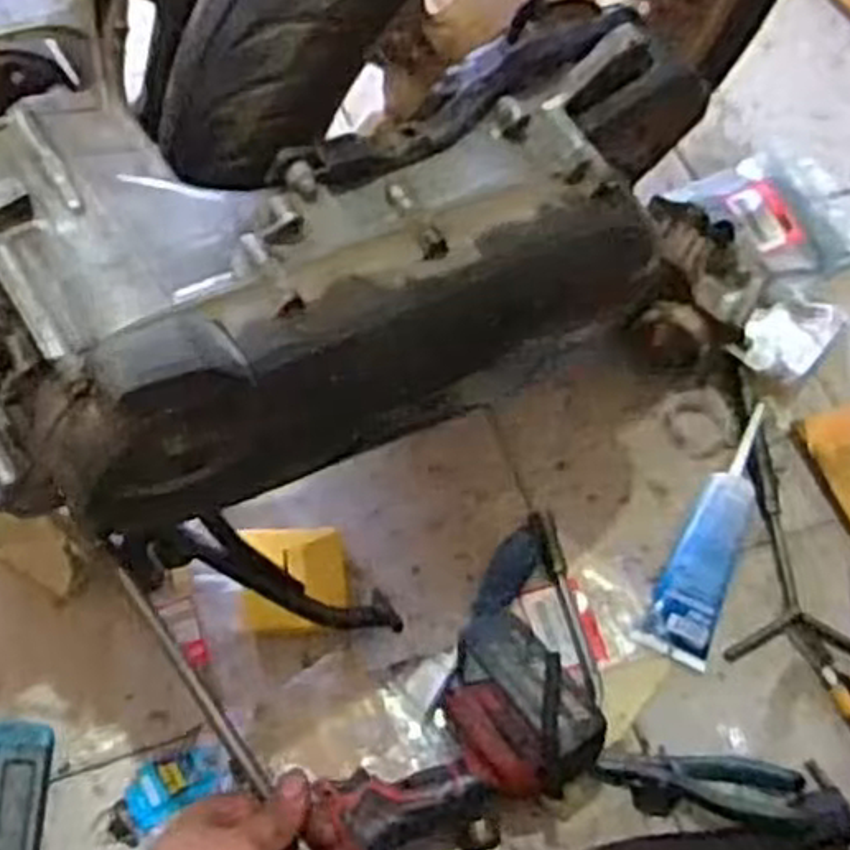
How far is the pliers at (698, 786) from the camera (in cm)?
82.1
